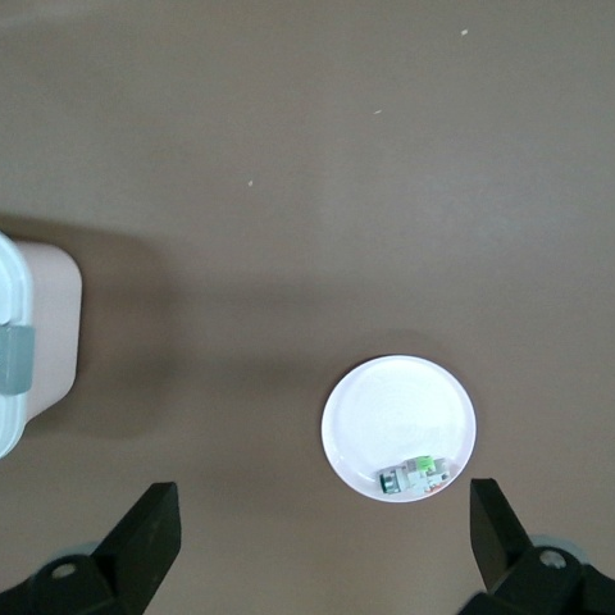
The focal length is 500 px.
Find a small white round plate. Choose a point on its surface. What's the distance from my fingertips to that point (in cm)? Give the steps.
Where the fingertips would meet: at (325, 490), depth ≈ 16.4 cm
Small white round plate: at (399, 409), depth ≈ 60.3 cm
Forward = object depth − fingertip depth = 60.3 − 16.4 = 43.9 cm
Right of the fingertips ≈ 6.1 cm
Down from the fingertips ≈ 6.1 cm
Straight-line distance = √(forward² + right² + down²) = √(43.9² + 6.1² + 6.1²) = 44.7 cm
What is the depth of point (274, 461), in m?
0.620
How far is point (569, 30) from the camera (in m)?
0.544
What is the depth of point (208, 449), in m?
0.620
